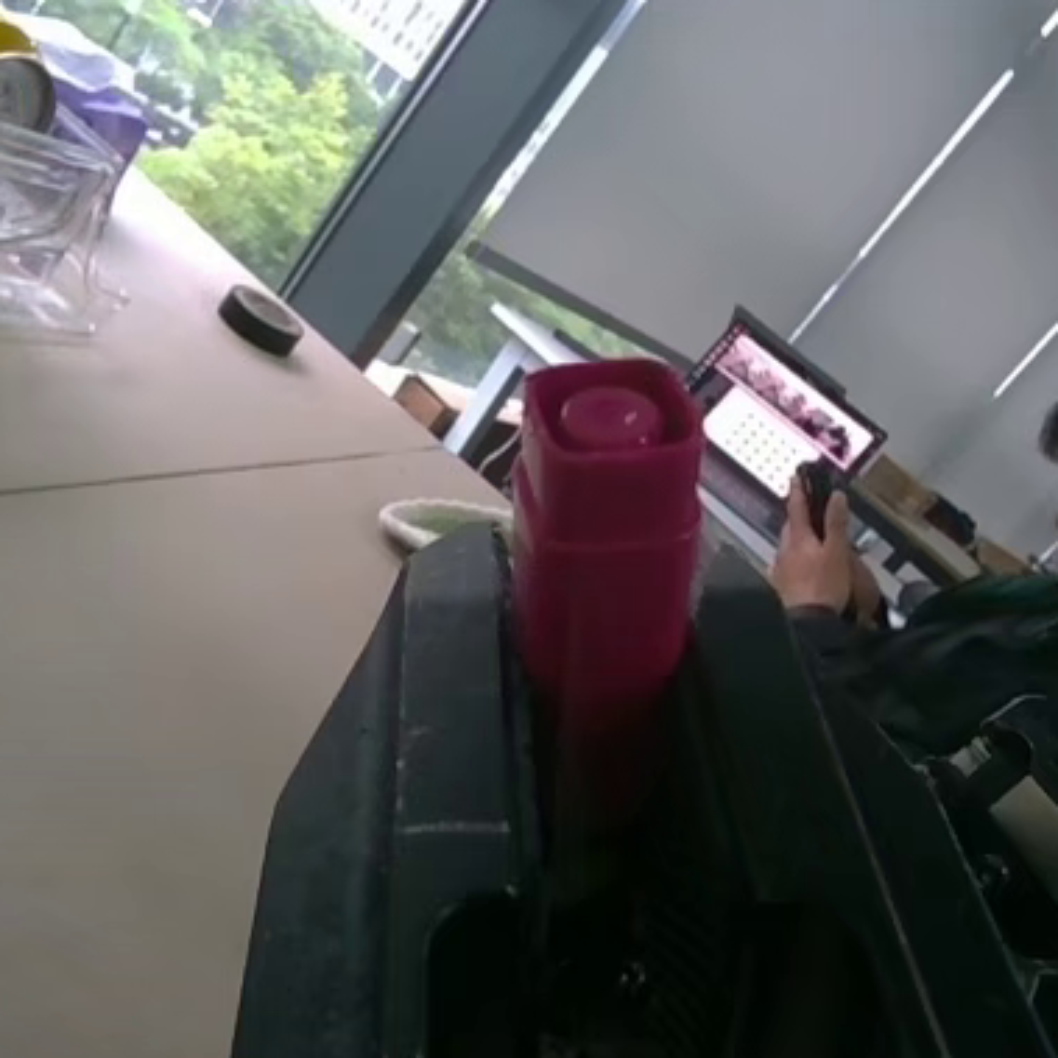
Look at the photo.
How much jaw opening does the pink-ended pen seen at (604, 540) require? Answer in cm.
Around 1.1 cm across.
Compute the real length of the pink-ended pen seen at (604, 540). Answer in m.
0.029 m, roughly.
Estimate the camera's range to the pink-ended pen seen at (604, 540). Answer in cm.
6.4 cm from the camera.
